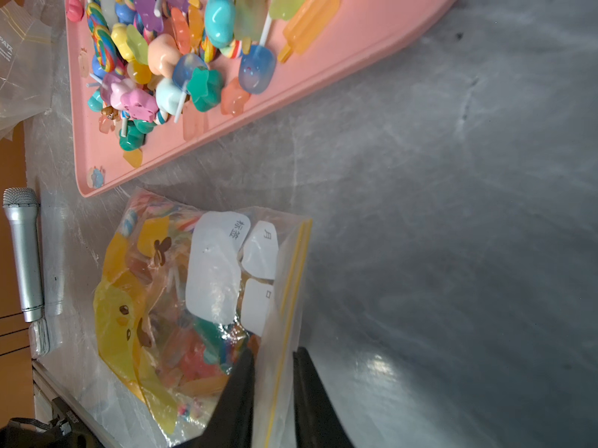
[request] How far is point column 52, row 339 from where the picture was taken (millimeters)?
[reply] Close to 414 mm.
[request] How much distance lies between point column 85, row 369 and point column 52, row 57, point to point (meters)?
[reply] Looks like 0.449 m.
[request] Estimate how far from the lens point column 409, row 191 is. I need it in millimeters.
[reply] Somewhere near 105 mm.
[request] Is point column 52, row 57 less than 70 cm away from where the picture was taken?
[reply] yes
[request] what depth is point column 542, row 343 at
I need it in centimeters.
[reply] Point column 542, row 343 sits about 8.8 cm away.
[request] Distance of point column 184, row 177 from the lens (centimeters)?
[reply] Depth: 18.3 cm.
